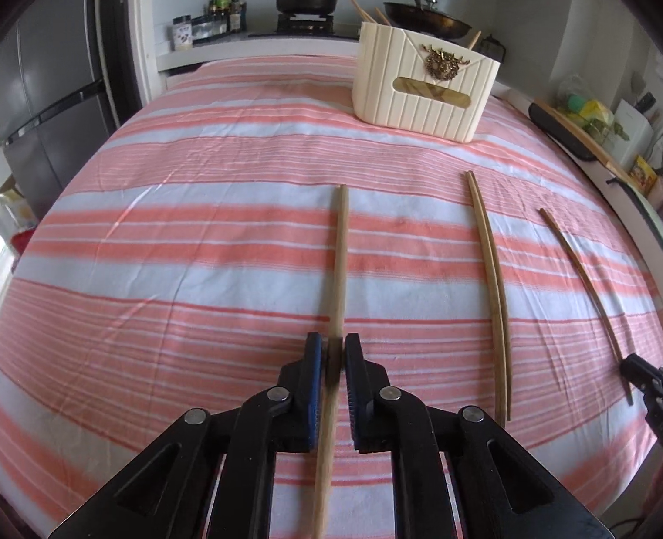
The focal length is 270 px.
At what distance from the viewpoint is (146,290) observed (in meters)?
0.132

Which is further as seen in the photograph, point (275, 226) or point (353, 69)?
point (353, 69)

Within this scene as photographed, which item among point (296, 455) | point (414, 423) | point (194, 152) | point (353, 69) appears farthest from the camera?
point (353, 69)

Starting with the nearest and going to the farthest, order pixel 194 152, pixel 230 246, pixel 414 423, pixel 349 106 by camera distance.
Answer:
pixel 414 423
pixel 230 246
pixel 194 152
pixel 349 106

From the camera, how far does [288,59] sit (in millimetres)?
493

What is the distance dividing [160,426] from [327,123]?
0.991ft

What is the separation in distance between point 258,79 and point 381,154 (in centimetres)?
31.4

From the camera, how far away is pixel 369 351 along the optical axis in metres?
0.128

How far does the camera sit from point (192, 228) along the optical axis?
163mm

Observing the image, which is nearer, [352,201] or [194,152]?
[352,201]

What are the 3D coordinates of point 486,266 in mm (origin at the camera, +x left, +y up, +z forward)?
(-108, 2, 166)

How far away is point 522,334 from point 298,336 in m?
0.141

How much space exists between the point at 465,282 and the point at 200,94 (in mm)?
440

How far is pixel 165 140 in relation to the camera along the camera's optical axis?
233mm

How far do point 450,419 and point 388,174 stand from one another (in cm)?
19.9

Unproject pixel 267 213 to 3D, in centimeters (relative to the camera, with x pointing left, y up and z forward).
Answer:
(4.3, 3.8, 17.7)

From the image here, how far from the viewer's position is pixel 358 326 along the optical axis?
136 millimetres

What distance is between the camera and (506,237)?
19.4cm

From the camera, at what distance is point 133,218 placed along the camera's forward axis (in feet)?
0.537

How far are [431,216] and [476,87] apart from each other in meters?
0.197

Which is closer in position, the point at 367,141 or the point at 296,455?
the point at 296,455

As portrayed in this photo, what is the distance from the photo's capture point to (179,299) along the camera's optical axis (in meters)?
0.132

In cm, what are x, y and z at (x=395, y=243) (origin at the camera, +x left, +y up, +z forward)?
(-4.2, 1.7, 17.3)
